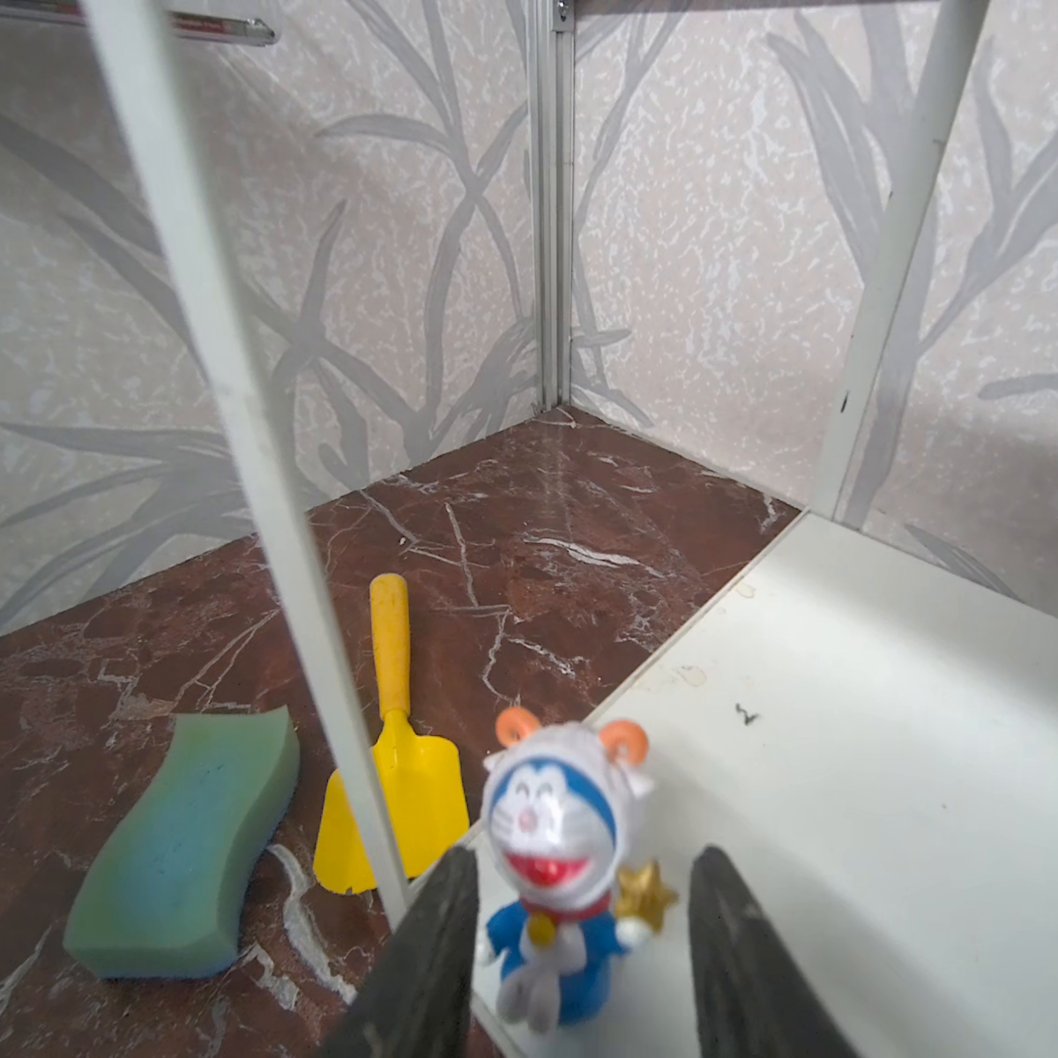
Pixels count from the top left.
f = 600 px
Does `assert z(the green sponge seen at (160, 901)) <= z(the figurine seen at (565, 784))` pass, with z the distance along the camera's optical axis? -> no
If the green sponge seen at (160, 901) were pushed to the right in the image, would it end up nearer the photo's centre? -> yes
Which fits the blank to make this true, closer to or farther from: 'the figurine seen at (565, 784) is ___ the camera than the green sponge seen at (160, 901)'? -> closer to
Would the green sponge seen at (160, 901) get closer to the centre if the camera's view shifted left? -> yes
